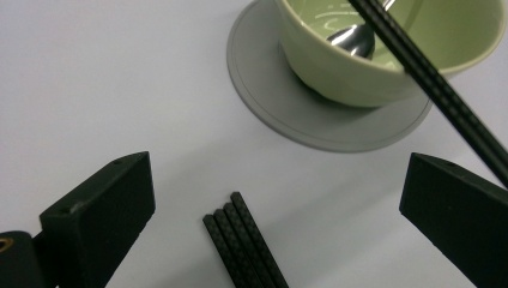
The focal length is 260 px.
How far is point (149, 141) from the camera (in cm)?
16.7
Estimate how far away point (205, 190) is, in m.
0.16
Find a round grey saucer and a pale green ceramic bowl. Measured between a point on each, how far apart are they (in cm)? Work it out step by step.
Round grey saucer: at (333, 127), depth ≈ 17.4 cm
Pale green ceramic bowl: at (454, 28), depth ≈ 15.9 cm
Gap across the image ≈ 9.2 cm
Depth gap = 17.4 - 15.9 = 1.5 cm
Total distance = sqrt(gap across the image^2 + depth gap^2) = sqrt(9.2^2 + 1.5^2) = 9.3 cm
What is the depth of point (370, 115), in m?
0.18
